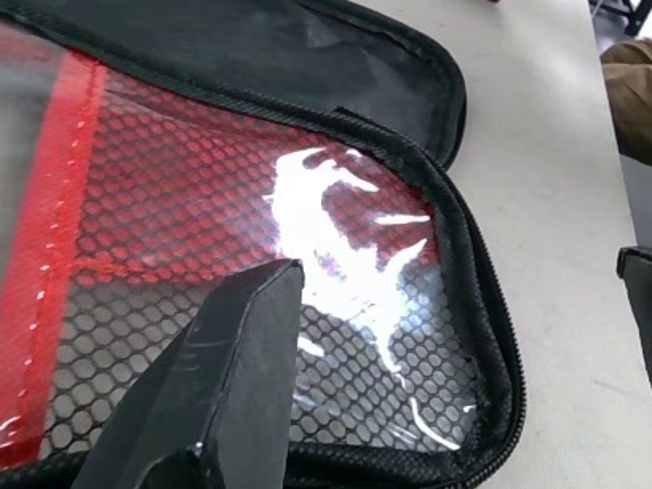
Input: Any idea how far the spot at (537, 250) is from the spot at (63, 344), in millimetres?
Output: 154 mm.
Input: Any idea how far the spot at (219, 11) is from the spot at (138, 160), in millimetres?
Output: 114 mm.
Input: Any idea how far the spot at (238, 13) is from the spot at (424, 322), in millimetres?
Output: 165 mm.
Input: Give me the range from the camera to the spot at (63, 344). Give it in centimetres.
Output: 13.8 cm.
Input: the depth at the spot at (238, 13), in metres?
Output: 0.265 m.
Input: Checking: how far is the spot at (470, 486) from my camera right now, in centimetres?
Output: 13.9 cm.
